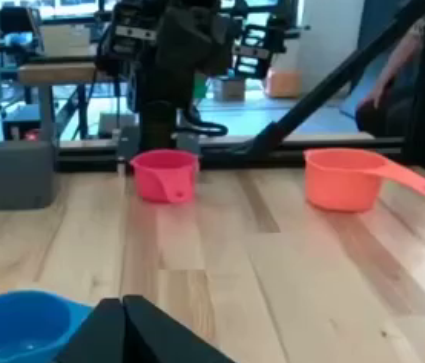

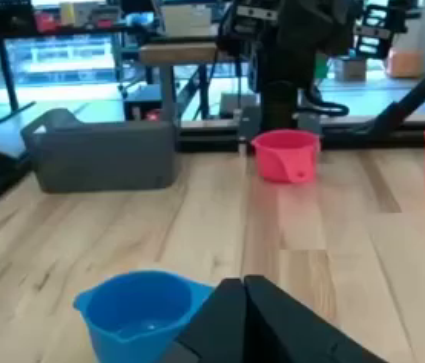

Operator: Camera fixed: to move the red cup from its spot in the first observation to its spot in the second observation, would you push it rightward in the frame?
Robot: yes
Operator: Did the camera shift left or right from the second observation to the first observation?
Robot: right
